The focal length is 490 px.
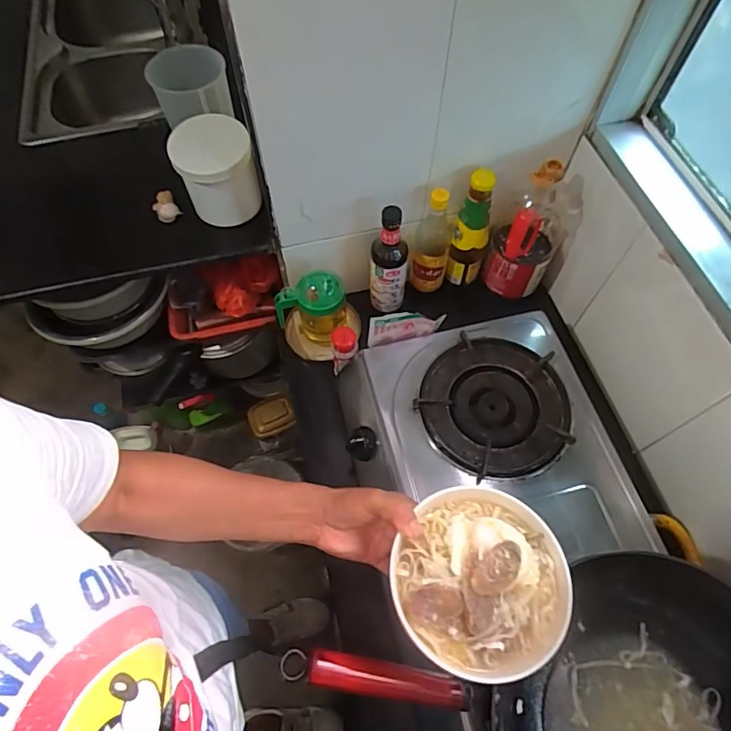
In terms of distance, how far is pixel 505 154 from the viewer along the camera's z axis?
2.661 ft

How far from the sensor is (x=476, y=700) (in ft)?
1.611

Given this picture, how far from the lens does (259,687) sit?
1.257 m

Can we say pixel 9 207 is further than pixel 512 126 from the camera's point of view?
Yes

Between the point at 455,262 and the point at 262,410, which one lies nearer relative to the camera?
the point at 455,262

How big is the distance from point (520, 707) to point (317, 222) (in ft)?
2.471

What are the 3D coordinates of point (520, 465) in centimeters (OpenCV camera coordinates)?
(22.9, 14.8, 72.6)

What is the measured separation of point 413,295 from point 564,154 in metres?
0.413

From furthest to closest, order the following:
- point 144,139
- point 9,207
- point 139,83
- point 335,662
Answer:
point 9,207 → point 144,139 → point 139,83 → point 335,662

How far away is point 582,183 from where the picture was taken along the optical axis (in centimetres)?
83.3

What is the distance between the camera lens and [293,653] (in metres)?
0.472

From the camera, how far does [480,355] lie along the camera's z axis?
0.819 meters

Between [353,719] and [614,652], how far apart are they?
0.859 meters

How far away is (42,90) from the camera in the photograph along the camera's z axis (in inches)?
43.44

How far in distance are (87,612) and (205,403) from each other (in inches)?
45.45

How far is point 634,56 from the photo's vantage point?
26.85 inches

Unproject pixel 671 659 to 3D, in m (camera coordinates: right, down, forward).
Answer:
(0.364, 0.349, 0.583)

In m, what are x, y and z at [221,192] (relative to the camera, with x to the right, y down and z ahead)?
(-0.237, -0.286, 0.808)

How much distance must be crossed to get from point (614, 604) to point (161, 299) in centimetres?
95.6

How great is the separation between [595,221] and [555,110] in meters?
0.195

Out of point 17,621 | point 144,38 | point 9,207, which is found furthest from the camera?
point 9,207

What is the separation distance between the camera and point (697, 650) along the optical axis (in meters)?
0.574

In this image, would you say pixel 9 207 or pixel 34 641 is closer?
pixel 34 641
